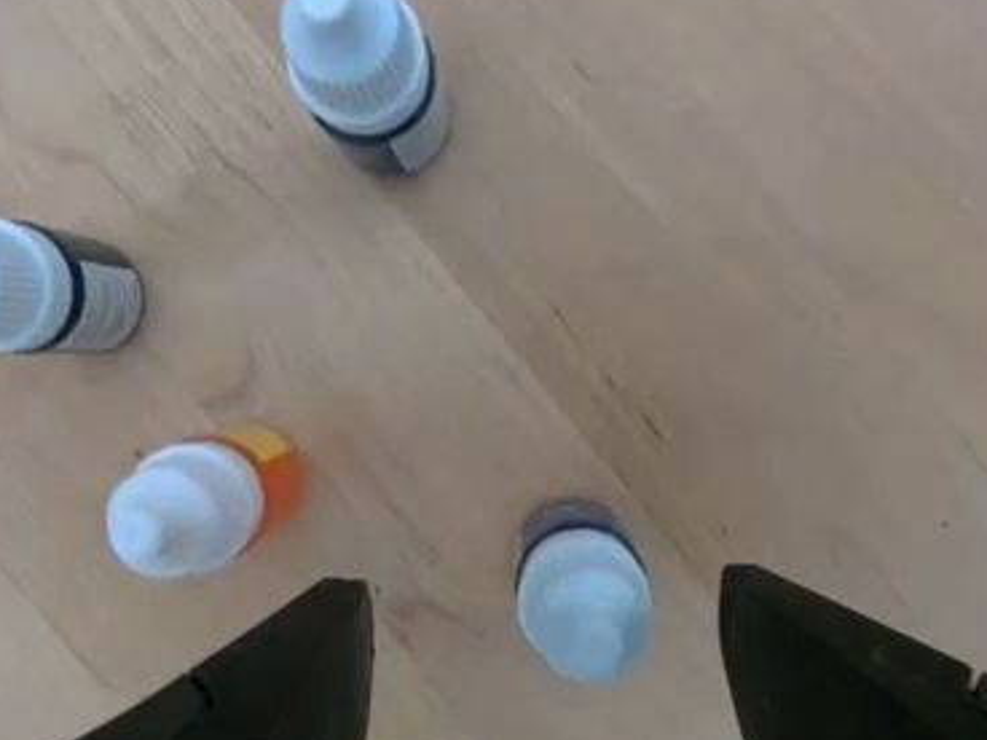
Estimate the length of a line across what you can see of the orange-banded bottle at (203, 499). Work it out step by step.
True size ≈ 1.7 cm
Edges: (184, 440), (226, 565)
Apparent size = √((226 - 184)² + (565 - 440)²) = 132 px
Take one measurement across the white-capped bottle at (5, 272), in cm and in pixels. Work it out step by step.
True size ≈ 1.7 cm
Edges: (5, 221), (5, 349)
Apparent size = 349 - 221 = 128 px
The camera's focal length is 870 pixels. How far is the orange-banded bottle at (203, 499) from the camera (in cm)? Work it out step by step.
Depth = focal length × true size / apparent size = 870 × 1.7 / 132 = 11.2 cm
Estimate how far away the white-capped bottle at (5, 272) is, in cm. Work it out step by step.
Depth = focal length × true size / apparent size = 870 × 1.7 / 128 = 11.6 cm
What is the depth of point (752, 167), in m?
0.134
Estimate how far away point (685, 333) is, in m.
0.138
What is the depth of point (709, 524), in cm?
14.0
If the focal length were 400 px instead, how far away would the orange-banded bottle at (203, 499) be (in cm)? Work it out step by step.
Depth = focal length × true size / apparent size = 400 × 1.7 / 132 = 5.2 cm
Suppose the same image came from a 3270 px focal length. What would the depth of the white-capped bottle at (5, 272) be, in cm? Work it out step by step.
Depth = focal length × true size / apparent size = 3270 × 1.7 / 128 = 43.4 cm
